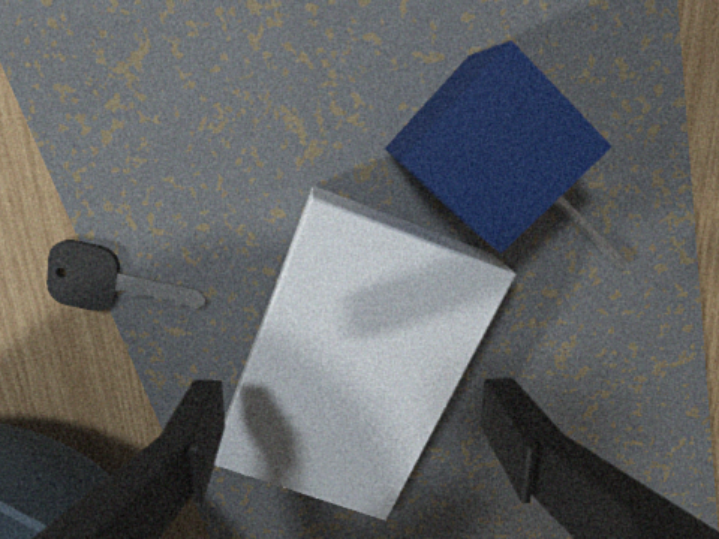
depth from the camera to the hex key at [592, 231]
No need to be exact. 0.19 metres
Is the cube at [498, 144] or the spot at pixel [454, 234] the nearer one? The cube at [498, 144]
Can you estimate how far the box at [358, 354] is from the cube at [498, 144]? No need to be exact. 0.08 metres
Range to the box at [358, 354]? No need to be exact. 0.17 metres
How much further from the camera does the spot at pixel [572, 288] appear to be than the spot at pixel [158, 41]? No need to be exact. 0.04 metres
